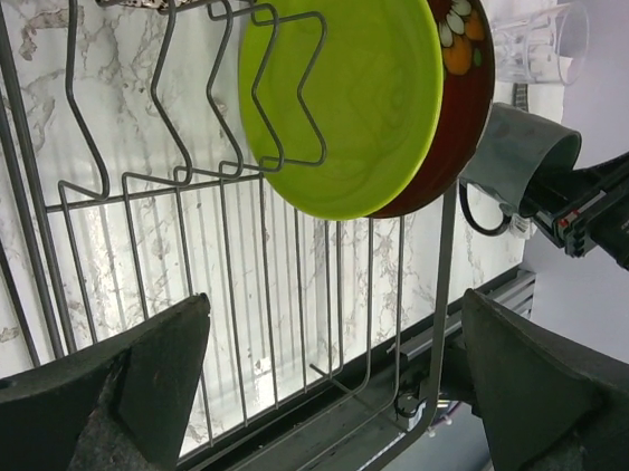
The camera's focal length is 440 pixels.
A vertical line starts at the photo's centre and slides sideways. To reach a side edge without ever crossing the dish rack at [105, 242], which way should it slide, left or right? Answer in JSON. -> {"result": "right"}
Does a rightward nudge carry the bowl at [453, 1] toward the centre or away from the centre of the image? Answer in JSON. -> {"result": "away from the centre"}
